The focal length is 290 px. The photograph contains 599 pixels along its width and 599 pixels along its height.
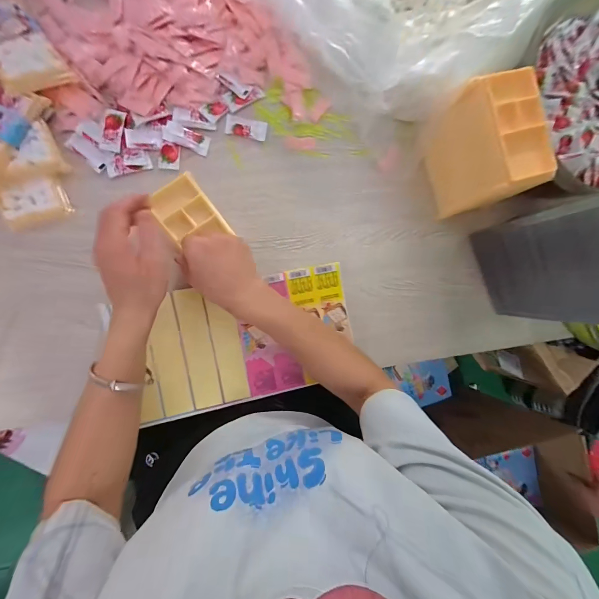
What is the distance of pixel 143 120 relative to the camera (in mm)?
400

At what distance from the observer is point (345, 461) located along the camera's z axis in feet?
0.889

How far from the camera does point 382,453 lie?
0.928ft

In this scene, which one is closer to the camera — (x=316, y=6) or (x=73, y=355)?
(x=316, y=6)

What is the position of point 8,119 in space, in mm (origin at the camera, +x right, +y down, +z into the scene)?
(-352, -218, 352)

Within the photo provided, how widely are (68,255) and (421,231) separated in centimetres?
52.1

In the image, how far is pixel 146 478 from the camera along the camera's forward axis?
17.03 inches

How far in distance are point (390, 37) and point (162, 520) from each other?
640 mm

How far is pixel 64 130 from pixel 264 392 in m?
0.448

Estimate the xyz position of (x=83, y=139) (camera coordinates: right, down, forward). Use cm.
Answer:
(-28.8, -21.4, 38.9)

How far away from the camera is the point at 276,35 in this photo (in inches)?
16.57

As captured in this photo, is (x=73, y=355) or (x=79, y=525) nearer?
(x=79, y=525)

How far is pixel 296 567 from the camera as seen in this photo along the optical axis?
213mm

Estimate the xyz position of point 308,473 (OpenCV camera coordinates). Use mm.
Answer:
(8, 162, 272)

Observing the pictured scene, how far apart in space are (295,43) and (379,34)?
120 mm

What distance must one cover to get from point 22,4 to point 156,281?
430 mm

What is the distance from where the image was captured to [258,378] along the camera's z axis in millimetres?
422

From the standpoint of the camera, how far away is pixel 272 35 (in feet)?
1.376

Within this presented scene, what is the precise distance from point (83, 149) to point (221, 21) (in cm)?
25.9

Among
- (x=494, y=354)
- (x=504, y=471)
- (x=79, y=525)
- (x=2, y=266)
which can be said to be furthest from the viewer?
(x=494, y=354)

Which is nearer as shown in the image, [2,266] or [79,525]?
[79,525]

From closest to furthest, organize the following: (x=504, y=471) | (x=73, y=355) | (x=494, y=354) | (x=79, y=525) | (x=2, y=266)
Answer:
(x=79, y=525), (x=2, y=266), (x=73, y=355), (x=504, y=471), (x=494, y=354)

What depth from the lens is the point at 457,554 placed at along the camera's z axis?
0.184 meters
